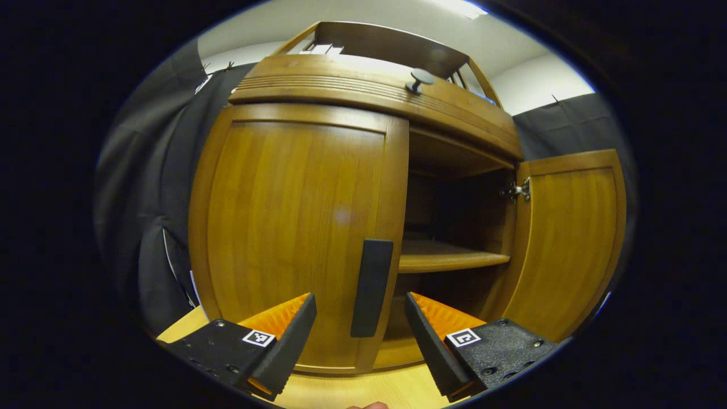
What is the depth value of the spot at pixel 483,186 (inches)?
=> Roughly 14.4 in from the viewpoint.
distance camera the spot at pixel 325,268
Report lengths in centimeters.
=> Roughly 19.9 cm from the viewpoint.
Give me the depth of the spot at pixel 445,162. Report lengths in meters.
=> It's about 0.358 m away.
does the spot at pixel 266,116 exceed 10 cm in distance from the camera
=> Yes.
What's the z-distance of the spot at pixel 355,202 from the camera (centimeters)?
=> About 20.6 cm from the camera.
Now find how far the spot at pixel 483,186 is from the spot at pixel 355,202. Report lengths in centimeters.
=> I get 34.3 cm.
